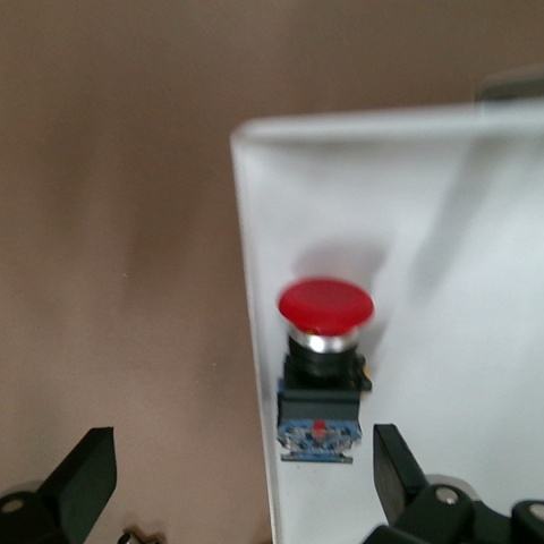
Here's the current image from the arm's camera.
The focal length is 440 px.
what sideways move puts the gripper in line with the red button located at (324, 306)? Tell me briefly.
Should be 3.2 cm right.

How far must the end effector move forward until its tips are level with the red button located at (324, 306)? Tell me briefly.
2.4 cm along the approach axis.

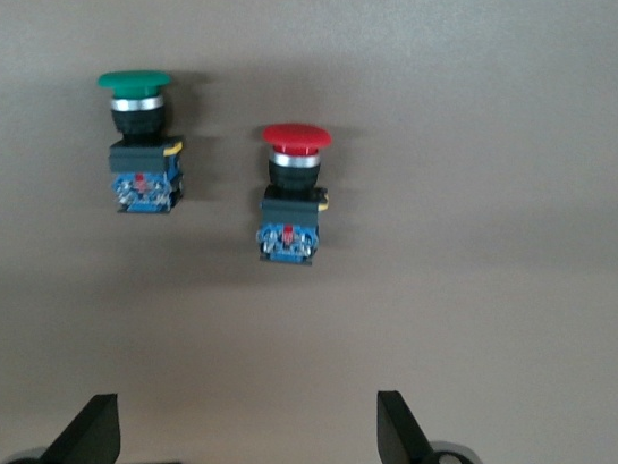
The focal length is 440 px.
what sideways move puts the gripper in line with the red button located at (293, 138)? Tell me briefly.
Should be 2.0 cm right.

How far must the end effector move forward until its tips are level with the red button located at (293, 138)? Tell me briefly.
8.3 cm along the approach axis.

